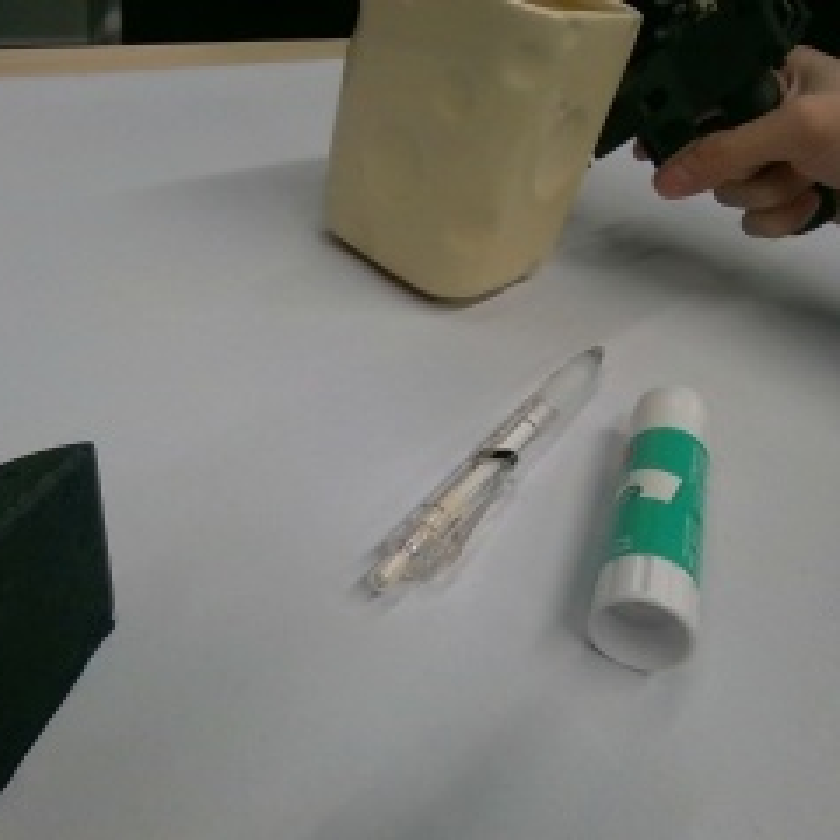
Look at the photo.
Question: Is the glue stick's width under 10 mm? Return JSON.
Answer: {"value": false}

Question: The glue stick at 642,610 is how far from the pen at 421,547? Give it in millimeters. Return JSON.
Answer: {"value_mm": 56}

